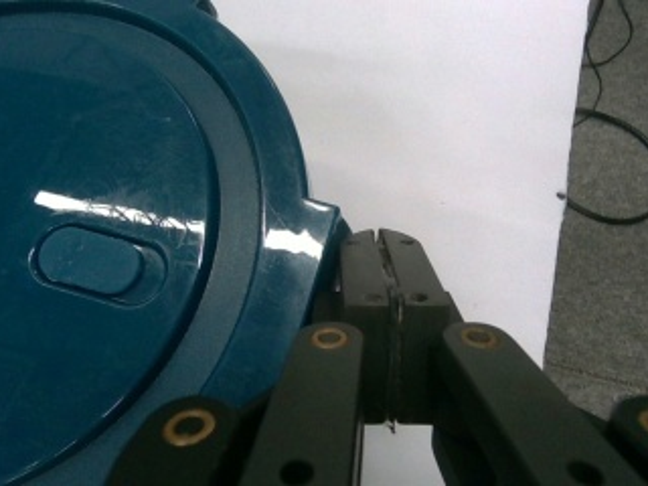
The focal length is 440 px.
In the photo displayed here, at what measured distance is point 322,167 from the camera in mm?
178

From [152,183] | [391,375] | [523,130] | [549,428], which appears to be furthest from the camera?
[523,130]

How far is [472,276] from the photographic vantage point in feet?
0.53

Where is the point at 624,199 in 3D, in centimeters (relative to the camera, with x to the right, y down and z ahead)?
(68.7, -10.0, 97.6)

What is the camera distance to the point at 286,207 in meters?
0.10

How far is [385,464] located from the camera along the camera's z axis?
0.504ft

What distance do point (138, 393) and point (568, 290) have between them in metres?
1.00

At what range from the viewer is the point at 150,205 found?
10.2cm

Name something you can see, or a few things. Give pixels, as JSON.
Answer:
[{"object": "round dark-blue lidded container", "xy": [63, 252]}]

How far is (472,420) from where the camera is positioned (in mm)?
60

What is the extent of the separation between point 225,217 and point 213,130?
0.03 m

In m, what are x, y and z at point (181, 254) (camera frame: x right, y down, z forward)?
(-0.031, 0.002, 0.097)

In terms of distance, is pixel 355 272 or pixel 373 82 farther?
pixel 373 82

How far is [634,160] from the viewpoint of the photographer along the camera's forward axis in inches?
39.50

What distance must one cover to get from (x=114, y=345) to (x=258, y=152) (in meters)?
0.05

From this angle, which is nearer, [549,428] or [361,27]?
[549,428]

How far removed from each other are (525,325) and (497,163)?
0.214ft

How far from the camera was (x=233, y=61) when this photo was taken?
0.12m
